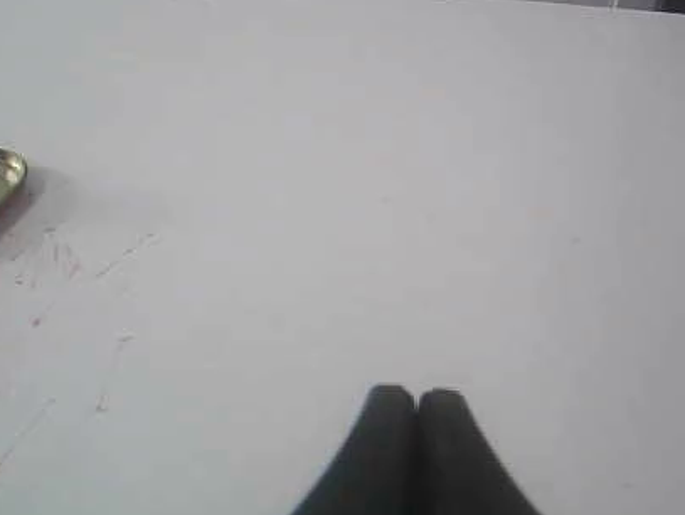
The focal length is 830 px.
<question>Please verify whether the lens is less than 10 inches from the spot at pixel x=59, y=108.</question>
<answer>No</answer>
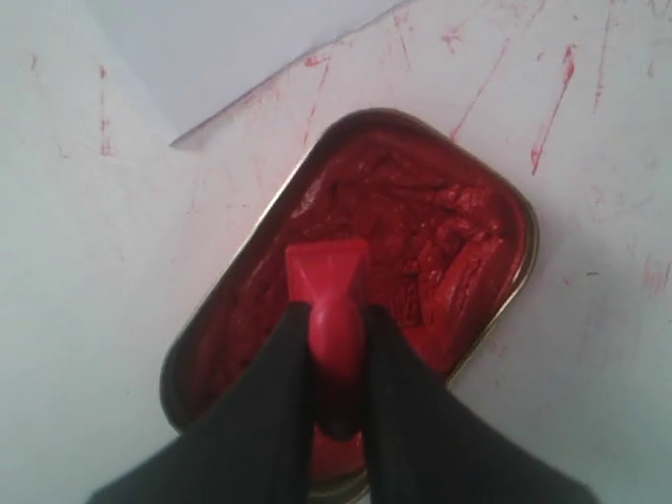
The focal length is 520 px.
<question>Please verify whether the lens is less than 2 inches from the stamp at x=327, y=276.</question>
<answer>No</answer>
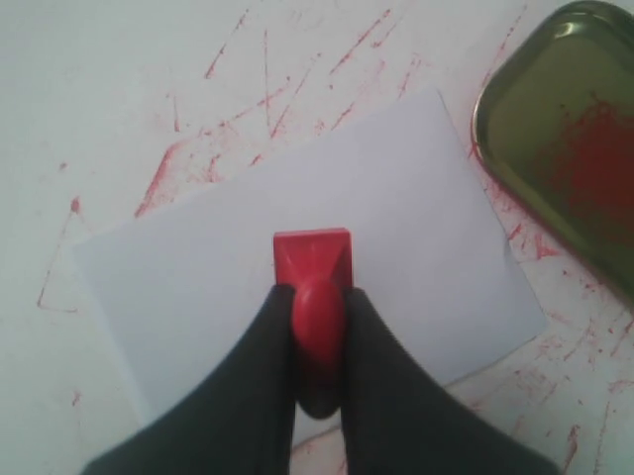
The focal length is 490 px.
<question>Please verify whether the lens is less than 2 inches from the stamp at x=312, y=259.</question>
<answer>No</answer>
